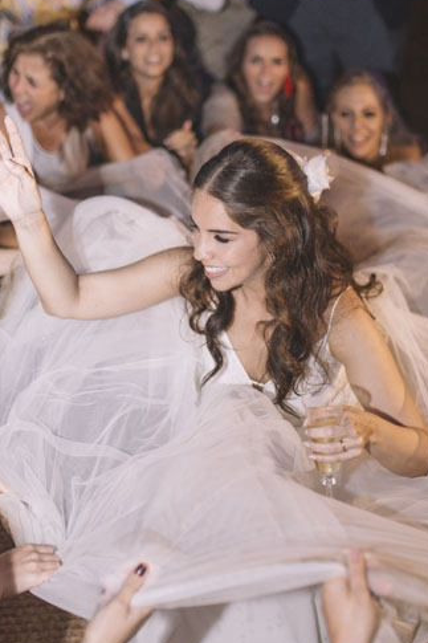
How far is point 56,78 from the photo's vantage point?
3322 mm

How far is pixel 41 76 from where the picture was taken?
10.8 feet

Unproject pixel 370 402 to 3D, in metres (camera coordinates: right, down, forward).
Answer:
(0.36, 0.19, 1.89)

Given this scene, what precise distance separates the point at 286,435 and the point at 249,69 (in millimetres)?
2311

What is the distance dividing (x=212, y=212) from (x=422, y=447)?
70cm

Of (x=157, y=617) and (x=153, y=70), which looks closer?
(x=157, y=617)

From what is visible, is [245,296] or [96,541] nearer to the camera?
[96,541]

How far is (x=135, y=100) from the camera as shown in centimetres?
363

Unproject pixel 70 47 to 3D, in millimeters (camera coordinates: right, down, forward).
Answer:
(-583, -1119, 3336)

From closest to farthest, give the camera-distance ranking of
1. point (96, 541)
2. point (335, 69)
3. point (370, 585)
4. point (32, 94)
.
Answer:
point (370, 585) < point (96, 541) < point (32, 94) < point (335, 69)

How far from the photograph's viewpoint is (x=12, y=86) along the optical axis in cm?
333

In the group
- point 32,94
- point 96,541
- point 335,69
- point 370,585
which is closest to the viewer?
point 370,585

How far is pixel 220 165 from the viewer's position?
1.75m

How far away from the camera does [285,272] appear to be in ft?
6.09

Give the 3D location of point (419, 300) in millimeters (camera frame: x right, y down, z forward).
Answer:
(592, -61, 2347)

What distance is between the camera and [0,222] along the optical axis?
2.79 metres

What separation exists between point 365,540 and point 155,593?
353mm

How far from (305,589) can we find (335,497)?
0.29 m

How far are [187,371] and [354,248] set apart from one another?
863 millimetres

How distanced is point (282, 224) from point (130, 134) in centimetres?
194

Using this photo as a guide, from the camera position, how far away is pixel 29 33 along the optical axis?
337cm

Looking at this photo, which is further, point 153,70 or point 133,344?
point 153,70

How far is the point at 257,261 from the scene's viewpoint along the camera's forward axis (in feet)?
5.95
